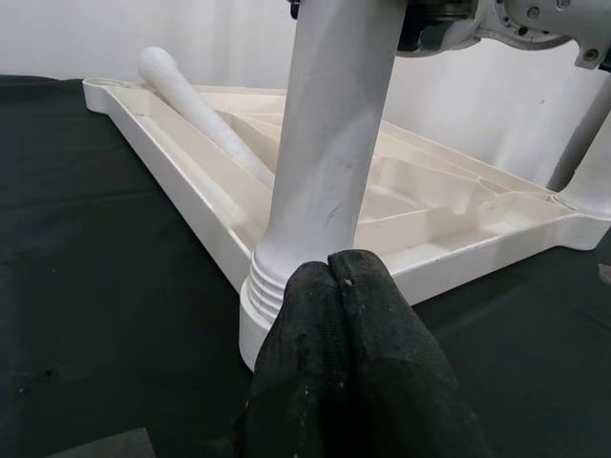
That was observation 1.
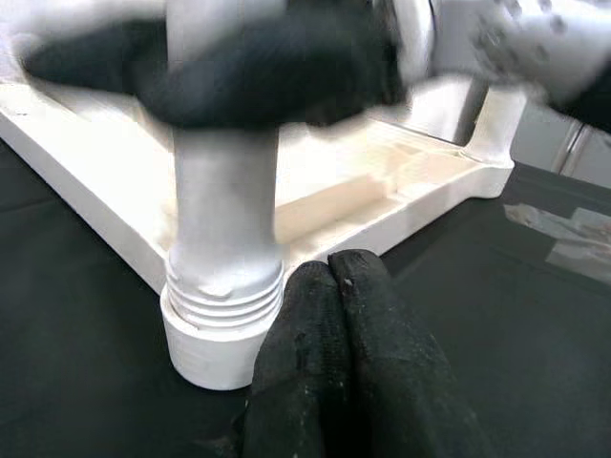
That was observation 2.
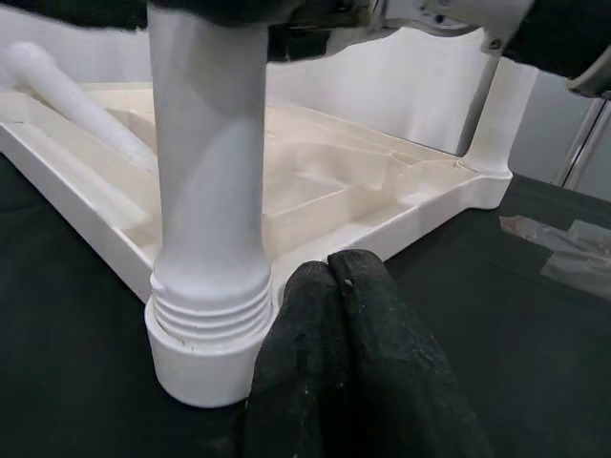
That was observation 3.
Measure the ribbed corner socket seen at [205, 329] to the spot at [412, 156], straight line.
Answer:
About 31.7cm.
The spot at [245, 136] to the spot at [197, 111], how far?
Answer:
About 1.5cm.
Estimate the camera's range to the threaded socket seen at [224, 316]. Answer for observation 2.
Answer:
About 14.8cm.
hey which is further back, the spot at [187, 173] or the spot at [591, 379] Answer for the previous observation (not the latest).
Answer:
The spot at [591, 379].
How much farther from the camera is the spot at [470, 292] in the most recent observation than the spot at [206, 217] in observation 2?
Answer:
13.1cm.
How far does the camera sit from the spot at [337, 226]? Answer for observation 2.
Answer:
About 26.6cm.
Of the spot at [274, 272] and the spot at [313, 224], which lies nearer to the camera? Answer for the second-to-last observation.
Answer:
The spot at [274, 272].
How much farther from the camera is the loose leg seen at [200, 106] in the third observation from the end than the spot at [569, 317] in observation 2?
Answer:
15.6cm.
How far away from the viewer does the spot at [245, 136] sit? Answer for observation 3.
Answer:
About 11.3cm.
